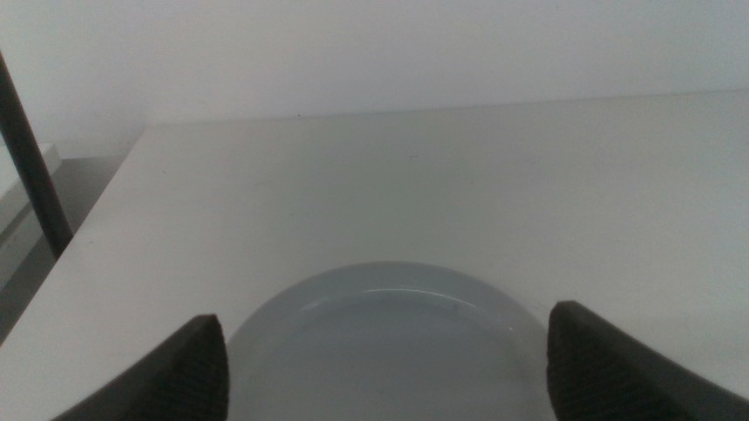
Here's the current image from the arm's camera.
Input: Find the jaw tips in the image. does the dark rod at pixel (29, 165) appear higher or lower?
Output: Higher.
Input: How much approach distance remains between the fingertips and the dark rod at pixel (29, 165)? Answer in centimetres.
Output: Approximately 28.7cm.
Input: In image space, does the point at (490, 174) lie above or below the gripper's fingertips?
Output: Above.
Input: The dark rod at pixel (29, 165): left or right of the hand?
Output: Left.
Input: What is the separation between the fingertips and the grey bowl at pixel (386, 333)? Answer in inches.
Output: Approximately 8.1in.
